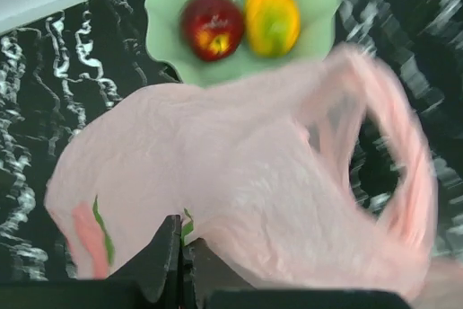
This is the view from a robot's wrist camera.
Do you know how wide the dark red apple-like fruit at (213, 27) is?
Answer:
roughly 8.0 cm
Could you estimate how far the dark red apple-like fruit at (213, 27) is from the camera?
Answer:
roughly 39.9 cm
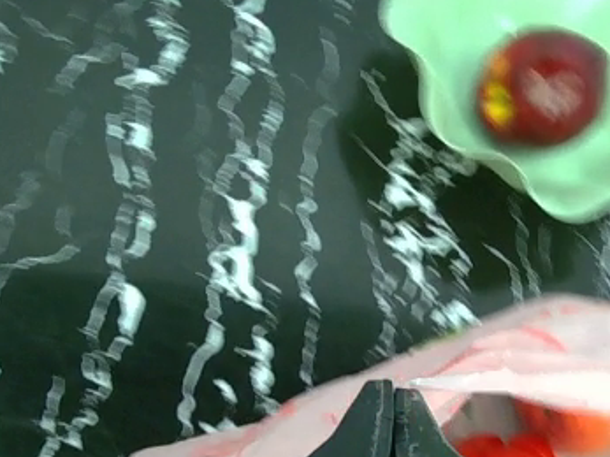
Could you estimate how far the dark red apple-like fruit at (540, 94) is from the camera?
Answer:
roughly 41.0 cm
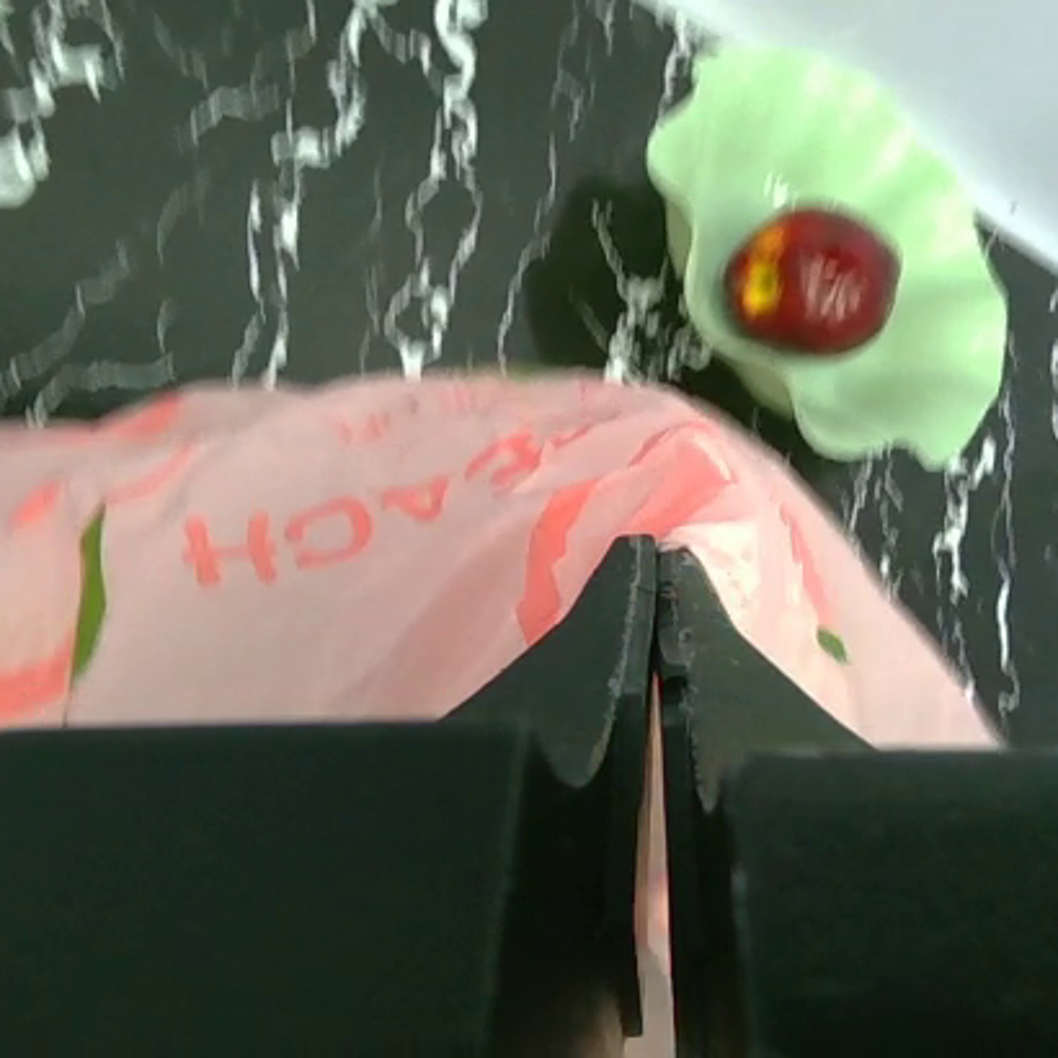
Could you estimate how far the red fruit at (814, 277) is from the camera?
Answer:
roughly 47.0 cm
